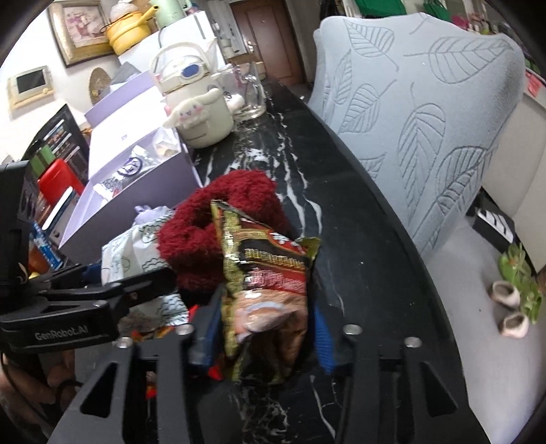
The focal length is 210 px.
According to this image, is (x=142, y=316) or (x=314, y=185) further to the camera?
(x=314, y=185)

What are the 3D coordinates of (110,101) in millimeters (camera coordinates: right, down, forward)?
(-424, -353, 358)

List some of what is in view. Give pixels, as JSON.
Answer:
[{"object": "scrunchie", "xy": [207, 218]}, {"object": "glass mug", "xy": [249, 92]}]

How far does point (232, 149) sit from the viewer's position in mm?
294

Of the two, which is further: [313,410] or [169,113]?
[169,113]

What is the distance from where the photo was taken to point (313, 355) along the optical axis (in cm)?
10.8

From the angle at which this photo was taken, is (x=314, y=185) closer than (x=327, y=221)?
No

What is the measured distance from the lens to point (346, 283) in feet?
0.431

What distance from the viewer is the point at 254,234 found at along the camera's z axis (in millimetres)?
103

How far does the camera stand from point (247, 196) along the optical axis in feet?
0.434

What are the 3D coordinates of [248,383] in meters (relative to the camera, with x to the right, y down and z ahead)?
(-0.012, 0.092, 0.105)

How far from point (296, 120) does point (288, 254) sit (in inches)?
11.41

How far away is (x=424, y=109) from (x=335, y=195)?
196 millimetres

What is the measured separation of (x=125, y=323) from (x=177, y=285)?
5.6 centimetres

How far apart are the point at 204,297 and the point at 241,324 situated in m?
0.082

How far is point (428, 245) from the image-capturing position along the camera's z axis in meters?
0.228

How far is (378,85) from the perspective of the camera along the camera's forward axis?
254mm

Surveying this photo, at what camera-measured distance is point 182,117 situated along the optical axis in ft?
0.830
